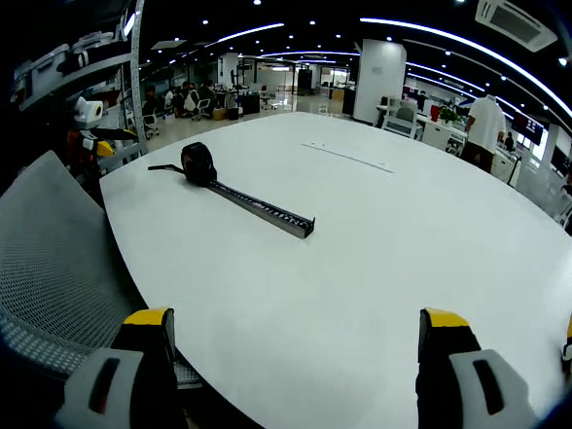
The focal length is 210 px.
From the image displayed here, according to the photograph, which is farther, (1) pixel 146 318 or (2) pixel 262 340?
(2) pixel 262 340

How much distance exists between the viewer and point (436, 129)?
230.0 centimetres

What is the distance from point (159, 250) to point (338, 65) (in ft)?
22.899

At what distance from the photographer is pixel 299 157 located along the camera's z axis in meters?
0.566

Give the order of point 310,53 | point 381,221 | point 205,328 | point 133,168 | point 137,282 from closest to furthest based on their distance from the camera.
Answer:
point 205,328 < point 137,282 < point 381,221 < point 133,168 < point 310,53

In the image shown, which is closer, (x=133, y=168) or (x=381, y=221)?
(x=381, y=221)

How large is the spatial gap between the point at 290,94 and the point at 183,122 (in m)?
3.170

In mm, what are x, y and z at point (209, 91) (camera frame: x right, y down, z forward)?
(-1971, -3143, 4368)

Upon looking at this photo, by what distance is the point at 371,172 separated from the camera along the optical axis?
0.510 meters

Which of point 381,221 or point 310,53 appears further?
point 310,53

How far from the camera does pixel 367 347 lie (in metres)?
0.171

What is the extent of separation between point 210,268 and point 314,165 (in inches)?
14.79

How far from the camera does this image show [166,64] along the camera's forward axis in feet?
14.892

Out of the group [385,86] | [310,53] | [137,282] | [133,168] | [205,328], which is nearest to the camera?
[205,328]

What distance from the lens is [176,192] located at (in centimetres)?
40.3

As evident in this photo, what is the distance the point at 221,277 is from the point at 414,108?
3283mm

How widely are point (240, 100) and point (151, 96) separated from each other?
229.0 cm

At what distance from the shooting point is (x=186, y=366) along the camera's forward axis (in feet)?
0.477

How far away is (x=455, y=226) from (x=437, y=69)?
697.3 centimetres

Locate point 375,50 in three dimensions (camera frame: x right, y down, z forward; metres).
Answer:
(2.309, -4.341, 3.762)

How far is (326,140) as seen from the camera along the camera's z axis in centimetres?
72.0

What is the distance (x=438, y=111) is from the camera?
96.04 inches

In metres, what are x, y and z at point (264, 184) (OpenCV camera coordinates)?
(-0.046, -0.064, 0.432)
